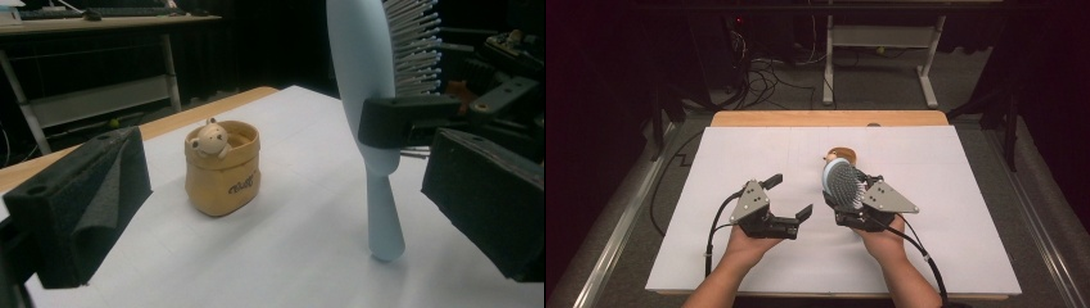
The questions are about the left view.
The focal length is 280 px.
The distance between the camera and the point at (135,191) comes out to 8 cm.
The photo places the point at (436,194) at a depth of 9 cm.
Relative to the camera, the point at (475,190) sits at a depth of 7 cm.
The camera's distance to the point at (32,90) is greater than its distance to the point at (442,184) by 135 cm.
